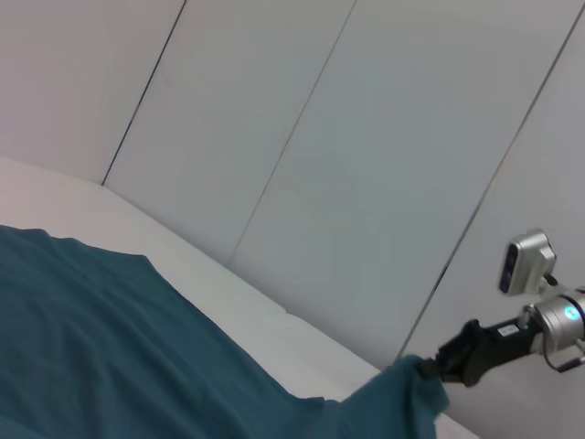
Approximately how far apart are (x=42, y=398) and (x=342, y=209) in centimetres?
69.3

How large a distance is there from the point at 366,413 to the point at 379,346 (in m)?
0.431

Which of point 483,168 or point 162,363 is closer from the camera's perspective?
point 162,363

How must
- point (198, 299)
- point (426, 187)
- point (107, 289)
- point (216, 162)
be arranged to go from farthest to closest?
point (216, 162) → point (426, 187) → point (198, 299) → point (107, 289)

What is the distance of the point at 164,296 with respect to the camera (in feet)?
2.382

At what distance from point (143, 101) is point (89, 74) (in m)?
0.144

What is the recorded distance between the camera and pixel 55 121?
110.6cm

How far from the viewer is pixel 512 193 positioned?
89.1cm

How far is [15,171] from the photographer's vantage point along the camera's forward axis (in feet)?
3.265

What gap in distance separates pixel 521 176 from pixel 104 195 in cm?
80.6

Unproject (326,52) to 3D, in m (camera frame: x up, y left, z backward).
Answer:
(0.331, -0.078, -1.084)

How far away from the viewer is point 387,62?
1026 mm

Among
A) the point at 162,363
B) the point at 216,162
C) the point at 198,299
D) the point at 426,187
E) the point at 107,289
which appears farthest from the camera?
the point at 216,162

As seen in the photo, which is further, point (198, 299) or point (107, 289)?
point (198, 299)

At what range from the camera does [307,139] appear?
3.517 ft

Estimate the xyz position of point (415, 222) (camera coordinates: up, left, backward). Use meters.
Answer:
(0.001, -0.220, -0.953)

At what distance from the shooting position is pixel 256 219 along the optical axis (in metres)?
1.093

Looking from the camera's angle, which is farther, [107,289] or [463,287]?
[463,287]

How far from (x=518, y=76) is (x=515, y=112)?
0.061m

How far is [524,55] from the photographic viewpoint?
918 millimetres

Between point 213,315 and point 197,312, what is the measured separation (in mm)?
47

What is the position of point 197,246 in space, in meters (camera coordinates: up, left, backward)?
(-0.048, 0.182, -1.144)

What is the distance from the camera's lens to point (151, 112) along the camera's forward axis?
4.038ft
